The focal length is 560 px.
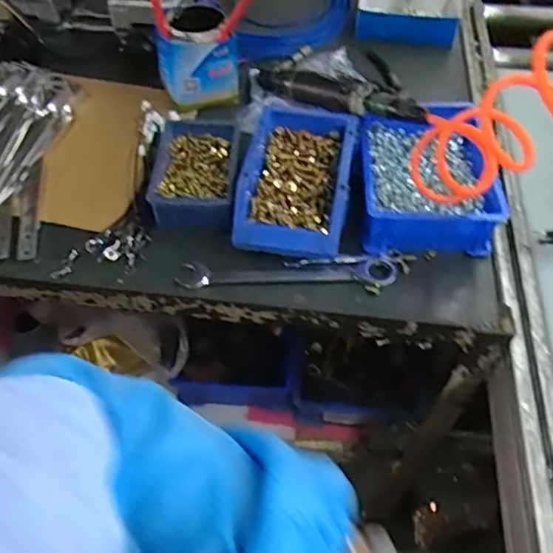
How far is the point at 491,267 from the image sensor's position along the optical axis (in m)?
0.616

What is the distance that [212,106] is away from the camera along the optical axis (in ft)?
2.576

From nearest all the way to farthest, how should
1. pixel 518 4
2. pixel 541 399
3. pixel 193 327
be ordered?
pixel 541 399, pixel 193 327, pixel 518 4

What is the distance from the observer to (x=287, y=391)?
877 millimetres

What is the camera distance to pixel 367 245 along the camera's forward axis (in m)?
0.617

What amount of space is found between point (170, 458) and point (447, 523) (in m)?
0.947

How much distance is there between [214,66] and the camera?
2.373 ft

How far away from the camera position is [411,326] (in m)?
0.570

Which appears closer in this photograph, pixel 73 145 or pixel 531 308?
pixel 531 308

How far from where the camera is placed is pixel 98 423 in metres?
0.303

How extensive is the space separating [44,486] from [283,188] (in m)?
0.456

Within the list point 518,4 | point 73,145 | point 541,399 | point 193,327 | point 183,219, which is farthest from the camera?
point 518,4

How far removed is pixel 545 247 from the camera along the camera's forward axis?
627 mm

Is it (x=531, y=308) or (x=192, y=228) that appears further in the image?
(x=192, y=228)

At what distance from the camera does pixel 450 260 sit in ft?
2.029

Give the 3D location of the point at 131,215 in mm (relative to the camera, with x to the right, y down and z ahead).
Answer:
(-169, -71, 647)

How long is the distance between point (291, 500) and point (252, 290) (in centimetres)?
31.3

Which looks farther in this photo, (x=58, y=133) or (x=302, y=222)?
(x=58, y=133)

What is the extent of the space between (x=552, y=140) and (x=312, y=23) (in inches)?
16.73

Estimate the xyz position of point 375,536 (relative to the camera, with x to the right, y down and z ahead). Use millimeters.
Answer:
(58, 153, 328)

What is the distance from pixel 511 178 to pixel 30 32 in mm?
713

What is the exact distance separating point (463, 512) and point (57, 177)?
944 mm

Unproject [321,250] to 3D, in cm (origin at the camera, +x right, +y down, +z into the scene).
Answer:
(4.8, -2.8, 59.5)
